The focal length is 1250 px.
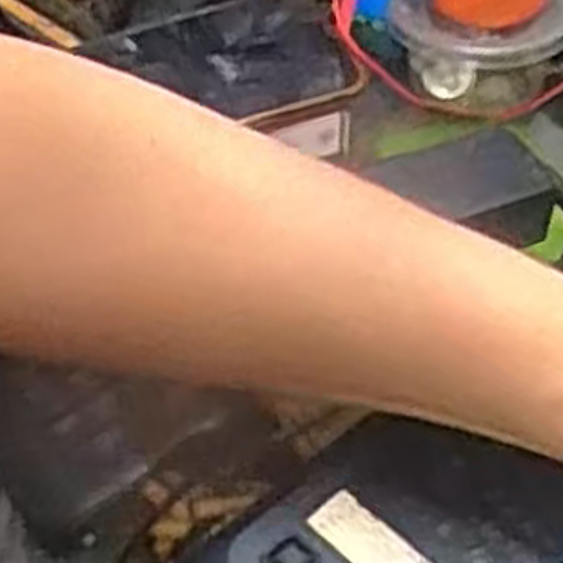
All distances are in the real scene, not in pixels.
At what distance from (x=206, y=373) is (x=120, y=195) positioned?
65 millimetres

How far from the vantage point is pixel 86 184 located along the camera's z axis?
34.0cm

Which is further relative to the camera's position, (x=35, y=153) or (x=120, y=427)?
(x=120, y=427)

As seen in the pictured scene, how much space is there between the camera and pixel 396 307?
34.1 cm

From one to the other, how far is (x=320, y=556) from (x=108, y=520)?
201 millimetres

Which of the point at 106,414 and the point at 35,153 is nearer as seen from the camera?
the point at 35,153

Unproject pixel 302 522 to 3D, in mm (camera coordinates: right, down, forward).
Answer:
(6, 71, 374)

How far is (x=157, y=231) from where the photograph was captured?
34.1 centimetres

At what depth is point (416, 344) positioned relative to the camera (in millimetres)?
343

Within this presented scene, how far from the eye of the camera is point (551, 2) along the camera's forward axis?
0.547m

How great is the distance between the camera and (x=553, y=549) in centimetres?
36.8

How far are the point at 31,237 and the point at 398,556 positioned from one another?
14.1 centimetres

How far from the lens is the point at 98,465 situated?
565 millimetres

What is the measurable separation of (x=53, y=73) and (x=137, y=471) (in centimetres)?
24.1

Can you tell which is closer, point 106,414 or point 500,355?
point 500,355

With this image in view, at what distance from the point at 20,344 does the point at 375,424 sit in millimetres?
114

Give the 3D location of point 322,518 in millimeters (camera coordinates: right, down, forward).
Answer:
(12, 70, 375)

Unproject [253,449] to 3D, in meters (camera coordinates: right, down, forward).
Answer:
(-0.012, 0.070, 0.528)

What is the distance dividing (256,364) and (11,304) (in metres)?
0.074

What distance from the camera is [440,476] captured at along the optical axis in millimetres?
387

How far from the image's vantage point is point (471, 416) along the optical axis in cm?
35.5
